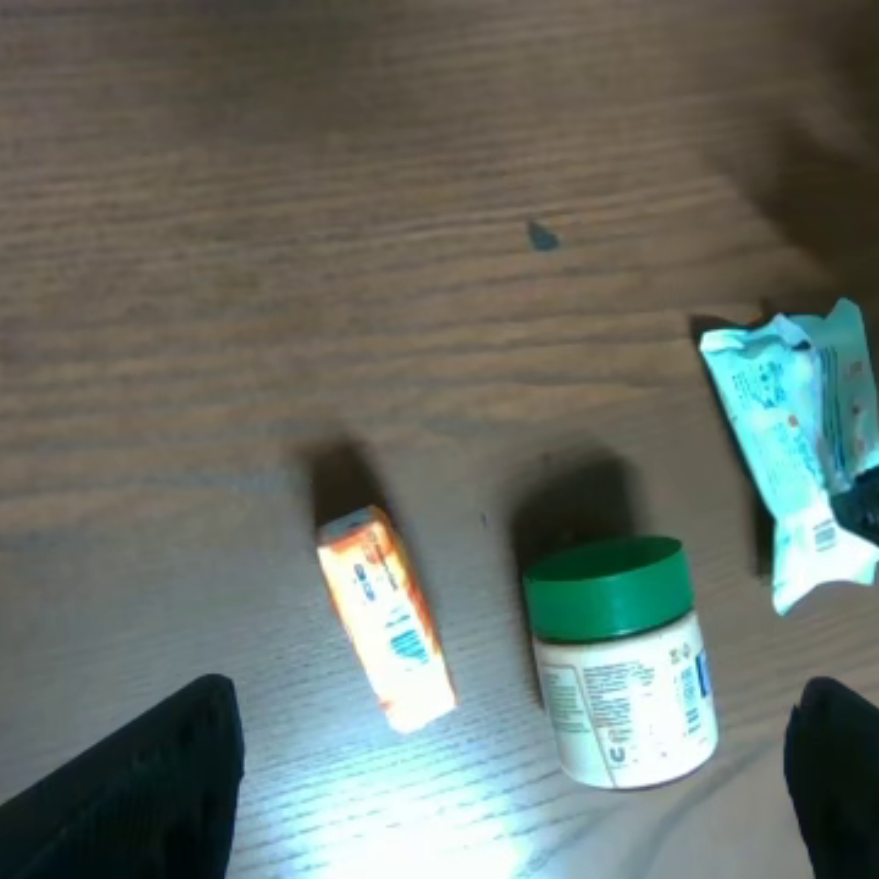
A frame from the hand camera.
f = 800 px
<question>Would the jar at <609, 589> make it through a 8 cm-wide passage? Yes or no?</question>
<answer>yes</answer>
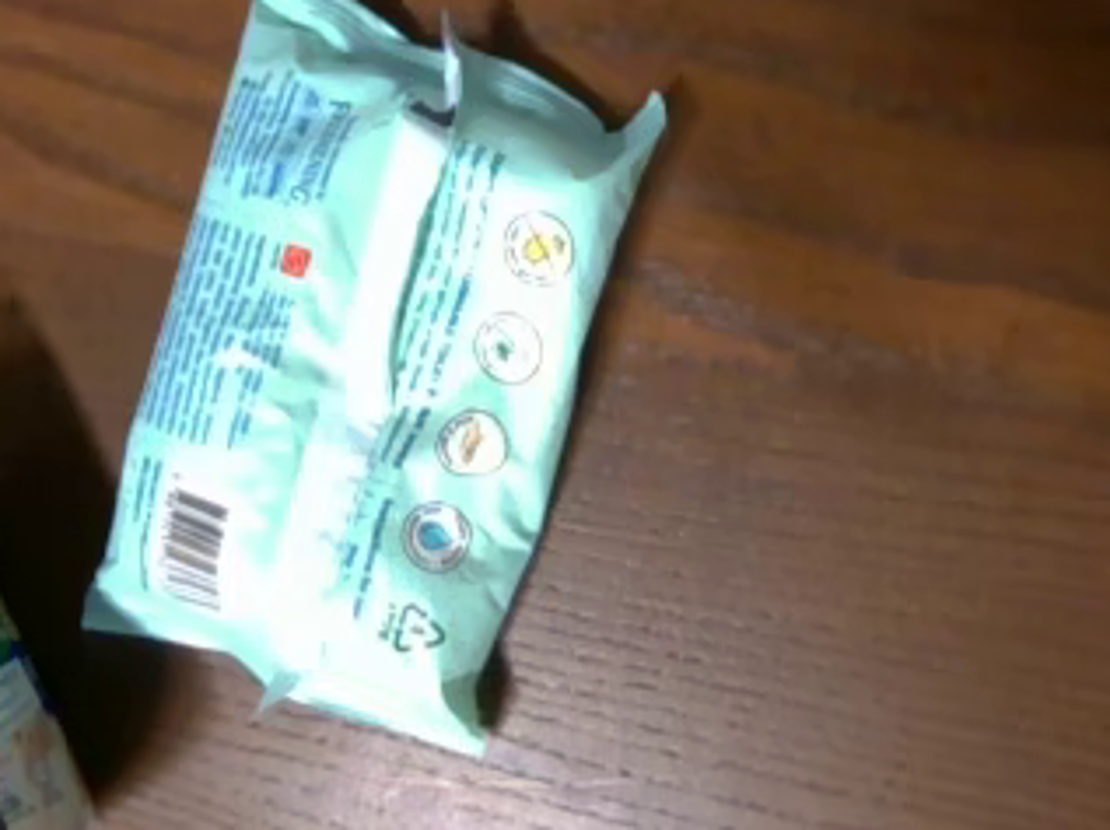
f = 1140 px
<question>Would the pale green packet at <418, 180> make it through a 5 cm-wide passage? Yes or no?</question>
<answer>no</answer>
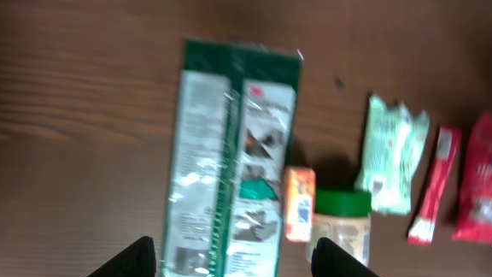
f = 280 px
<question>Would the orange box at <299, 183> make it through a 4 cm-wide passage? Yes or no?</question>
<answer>yes</answer>
